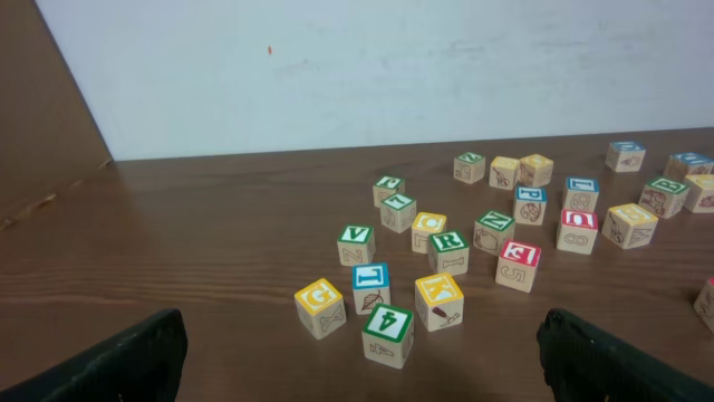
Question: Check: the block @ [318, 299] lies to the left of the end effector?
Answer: Yes

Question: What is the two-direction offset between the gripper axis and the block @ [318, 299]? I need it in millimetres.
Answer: 32 millimetres left, 124 millimetres down

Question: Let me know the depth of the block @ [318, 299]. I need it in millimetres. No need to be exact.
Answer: ~288 millimetres

